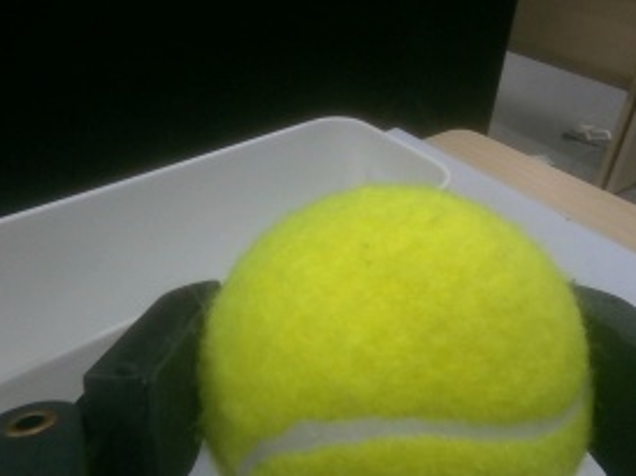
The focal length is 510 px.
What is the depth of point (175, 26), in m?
1.00
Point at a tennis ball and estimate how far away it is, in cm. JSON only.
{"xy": [398, 388], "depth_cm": 6.7}
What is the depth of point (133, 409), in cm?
6.4
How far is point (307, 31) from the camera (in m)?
1.16
